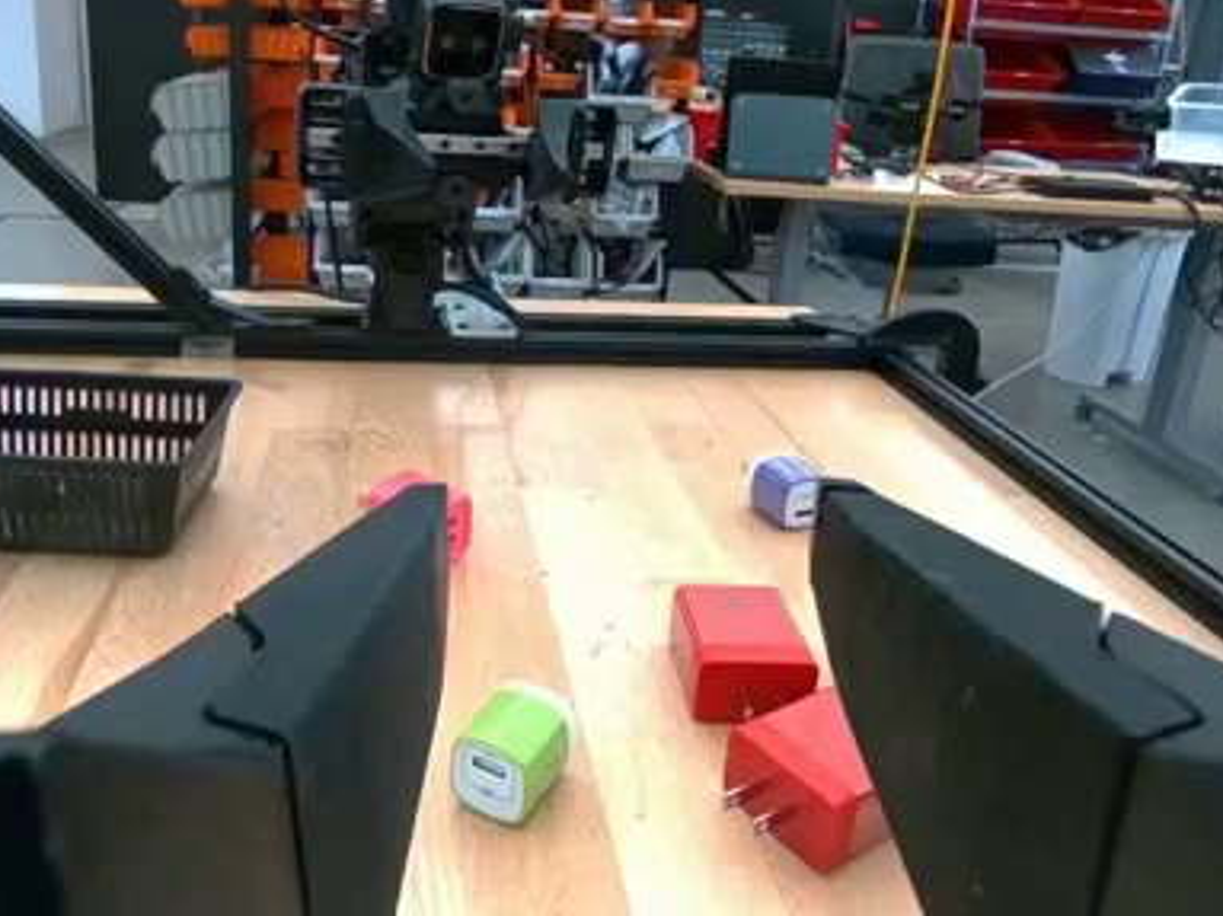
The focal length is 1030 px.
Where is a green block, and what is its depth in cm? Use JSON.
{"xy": [506, 751], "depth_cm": 32.5}
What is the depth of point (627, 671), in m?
0.412
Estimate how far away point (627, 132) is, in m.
2.306
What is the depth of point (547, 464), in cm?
59.9
